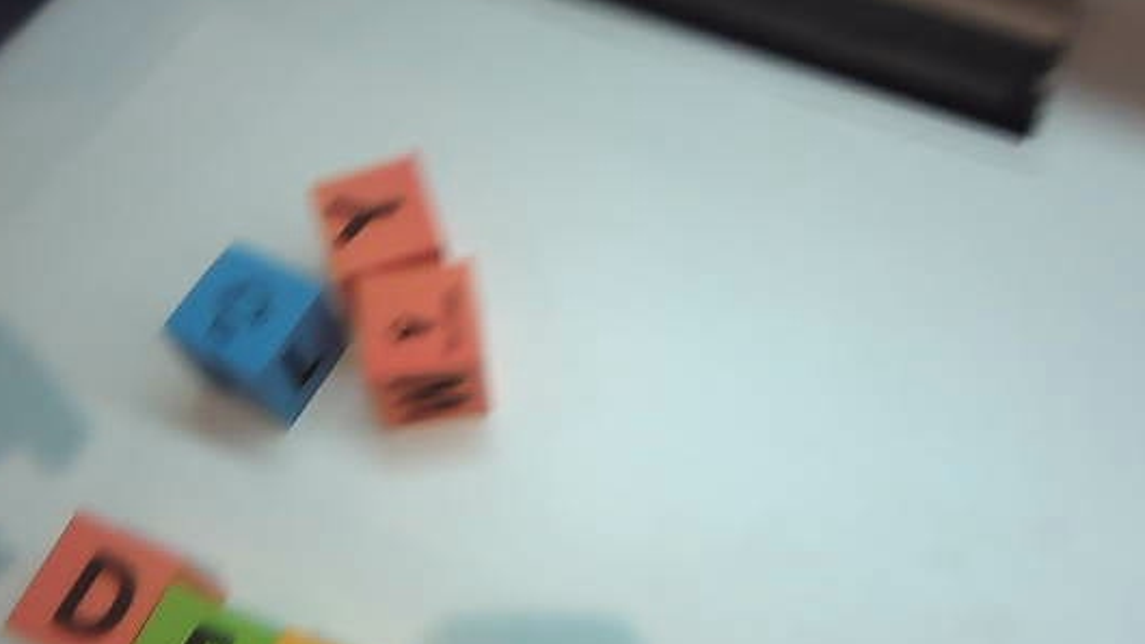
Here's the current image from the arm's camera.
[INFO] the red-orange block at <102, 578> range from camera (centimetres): 38.0
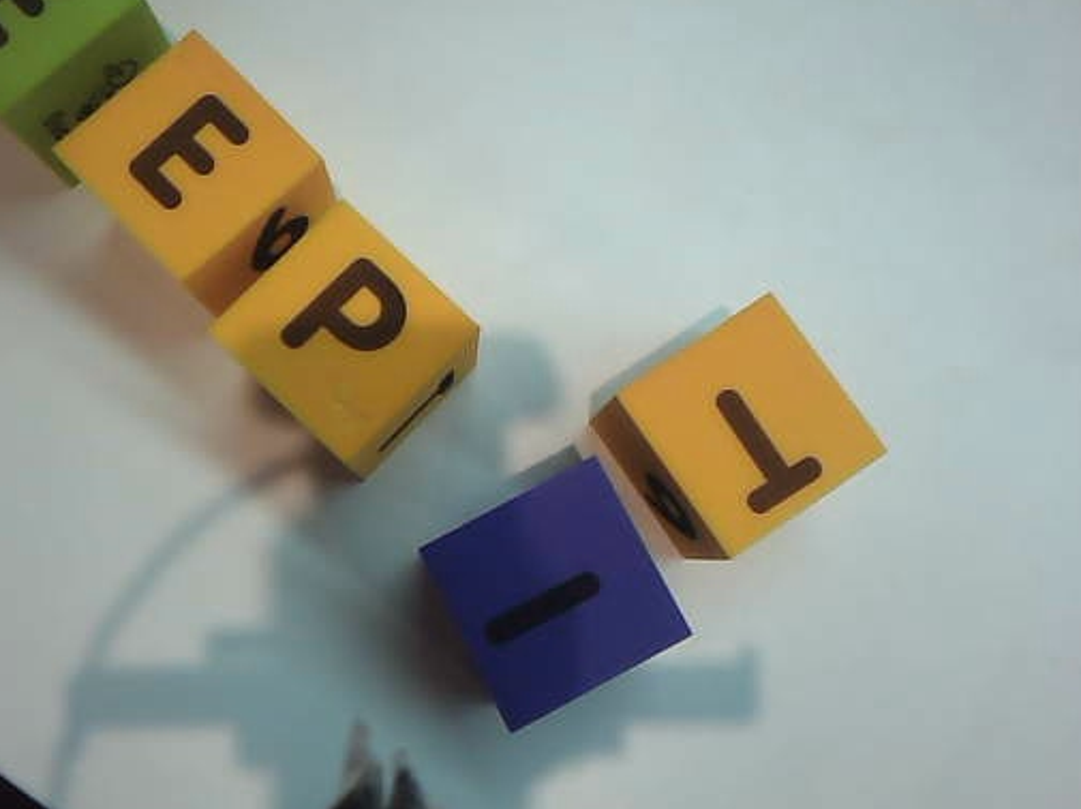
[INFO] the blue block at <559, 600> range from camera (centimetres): 24.0
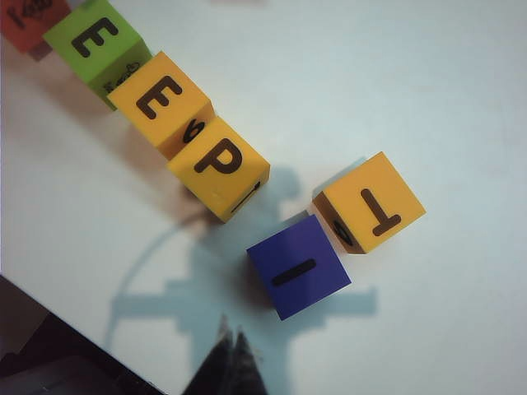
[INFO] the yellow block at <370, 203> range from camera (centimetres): 24.9
